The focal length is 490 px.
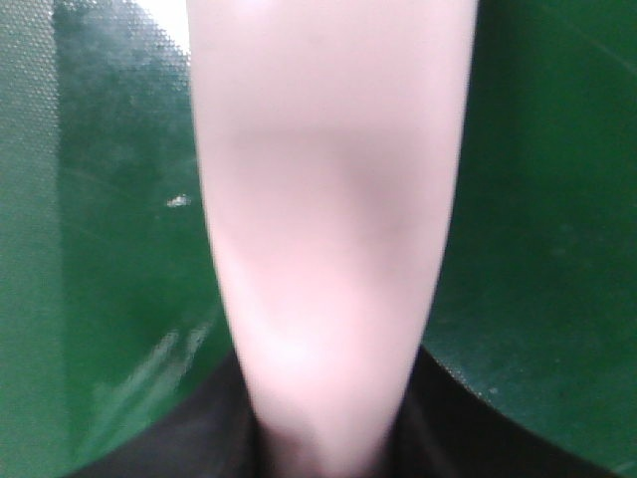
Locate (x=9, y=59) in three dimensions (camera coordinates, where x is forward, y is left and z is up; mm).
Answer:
(125, 79, 41)

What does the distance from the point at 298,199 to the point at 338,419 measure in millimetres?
38

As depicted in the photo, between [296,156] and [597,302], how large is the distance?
0.355 feet

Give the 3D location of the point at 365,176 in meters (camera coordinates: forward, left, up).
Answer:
(0.075, -0.007, 0.007)

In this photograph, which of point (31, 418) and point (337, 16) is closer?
point (337, 16)

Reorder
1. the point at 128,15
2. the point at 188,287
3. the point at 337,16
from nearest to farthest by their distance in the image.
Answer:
1. the point at 337,16
2. the point at 128,15
3. the point at 188,287

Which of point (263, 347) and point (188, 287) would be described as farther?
point (188, 287)

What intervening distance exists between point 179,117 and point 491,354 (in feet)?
0.362

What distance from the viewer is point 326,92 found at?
72mm

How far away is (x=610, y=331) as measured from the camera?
0.141 meters

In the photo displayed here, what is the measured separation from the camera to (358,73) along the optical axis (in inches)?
2.79

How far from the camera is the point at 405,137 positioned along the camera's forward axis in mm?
77

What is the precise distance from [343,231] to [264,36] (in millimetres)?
31

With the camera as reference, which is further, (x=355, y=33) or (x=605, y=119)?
(x=605, y=119)

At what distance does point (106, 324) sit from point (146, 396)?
1.07 inches

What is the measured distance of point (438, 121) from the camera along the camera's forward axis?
3.18 inches

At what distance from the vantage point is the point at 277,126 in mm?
74

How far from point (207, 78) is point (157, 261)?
0.254 ft

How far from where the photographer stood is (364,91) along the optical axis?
72mm

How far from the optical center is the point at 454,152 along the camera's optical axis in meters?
0.091

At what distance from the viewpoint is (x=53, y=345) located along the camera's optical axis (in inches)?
5.91

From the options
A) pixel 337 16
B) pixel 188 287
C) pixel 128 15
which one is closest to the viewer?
pixel 337 16

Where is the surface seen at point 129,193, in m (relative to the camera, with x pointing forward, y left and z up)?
(0.134, 0.052, 0.008)
